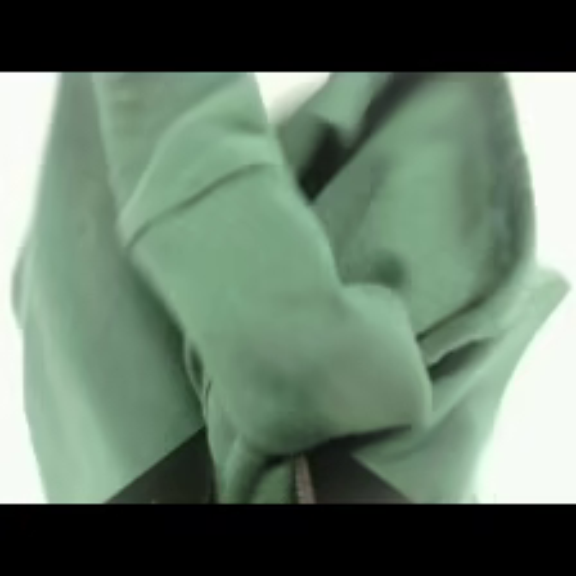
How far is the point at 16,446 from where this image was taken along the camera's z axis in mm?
314

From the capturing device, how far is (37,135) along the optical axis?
10.53 inches

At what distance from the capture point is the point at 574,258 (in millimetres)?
232

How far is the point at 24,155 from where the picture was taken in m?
0.272

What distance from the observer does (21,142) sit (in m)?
0.270
